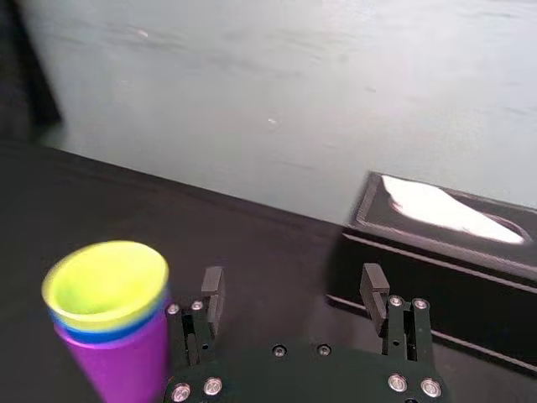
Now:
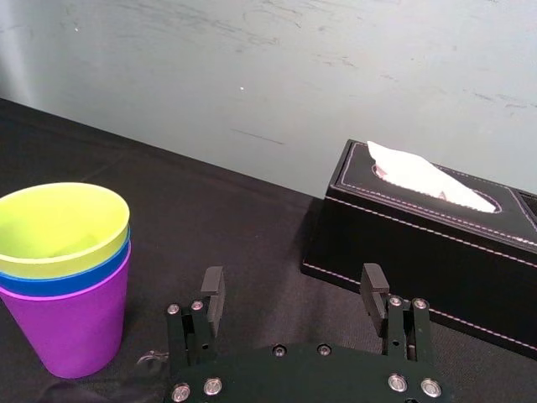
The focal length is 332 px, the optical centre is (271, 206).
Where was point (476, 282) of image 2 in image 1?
[499, 313]
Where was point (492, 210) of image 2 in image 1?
[517, 239]
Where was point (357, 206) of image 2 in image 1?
[372, 243]
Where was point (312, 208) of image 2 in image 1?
[337, 239]
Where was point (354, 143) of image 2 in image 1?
[371, 175]
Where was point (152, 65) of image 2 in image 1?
[186, 105]
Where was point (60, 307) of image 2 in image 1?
[113, 354]
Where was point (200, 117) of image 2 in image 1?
[232, 148]
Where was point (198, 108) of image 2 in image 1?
[229, 141]
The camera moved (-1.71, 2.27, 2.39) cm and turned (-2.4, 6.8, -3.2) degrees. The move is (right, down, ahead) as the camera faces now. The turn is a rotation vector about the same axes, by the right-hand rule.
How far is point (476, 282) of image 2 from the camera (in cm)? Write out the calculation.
In image 1: (499, 313)
Lens distortion: small
Corrected for the turn = (499, 313) rotated by (2.4, -6.8, 3.2) degrees = (438, 302)
Shift in x = 438 - 476 = -38 px
Pixels from centre = 438 - 271 = 167 px
Depth = (focal length * move right - pixels from centre * move ahead) / shift = (332 * (-1.71) - 167 * 2.39) / (-38) = (-567.72 - 399.13) / (-38) = -966.85 / (-38) = 25.4 cm
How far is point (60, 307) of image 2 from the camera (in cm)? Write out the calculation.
In image 1: (113, 354)
Lens distortion: small
Corrected for the turn = (113, 354) rotated by (2.4, -6.8, 3.2) degrees = (57, 336)
Shift in y = 336 - 307 = 29 px
Pixels from centre = 336 - 206 = 130 px
Depth = (focal length * move down - pixels from centre * move ahead) / shift = (332 * 2.27 - 130 * 2.39) / 29 = (753.64 - 310.7) / 29 = 442.94 / 29 = 15.3 cm
